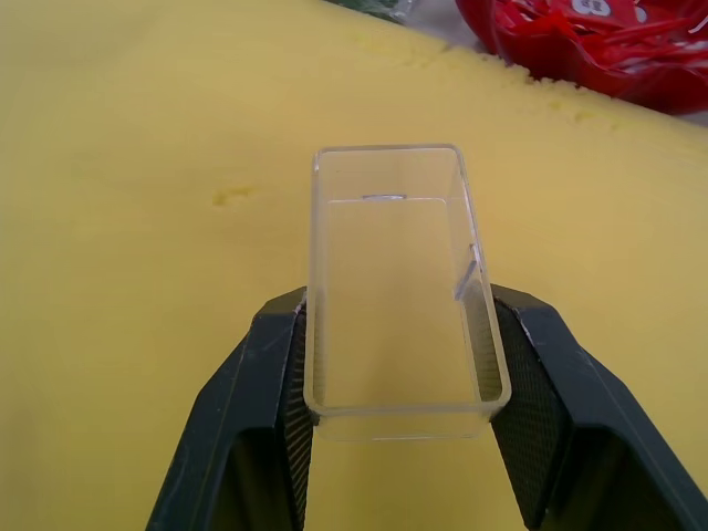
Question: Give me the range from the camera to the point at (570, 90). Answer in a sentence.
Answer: It's 9.5 inches away.

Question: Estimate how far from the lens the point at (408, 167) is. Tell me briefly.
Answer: About 4.4 inches from the camera.

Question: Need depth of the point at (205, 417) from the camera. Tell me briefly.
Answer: Somewhere near 2.4 inches.

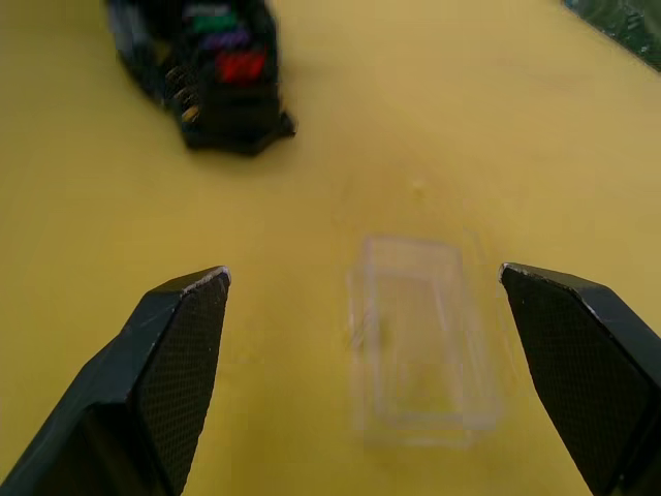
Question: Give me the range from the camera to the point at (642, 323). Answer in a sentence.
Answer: It's 2.6 inches away.

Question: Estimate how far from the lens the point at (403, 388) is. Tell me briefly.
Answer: About 5.1 inches from the camera.

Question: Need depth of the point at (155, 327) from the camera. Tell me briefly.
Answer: Somewhere near 2.6 inches.

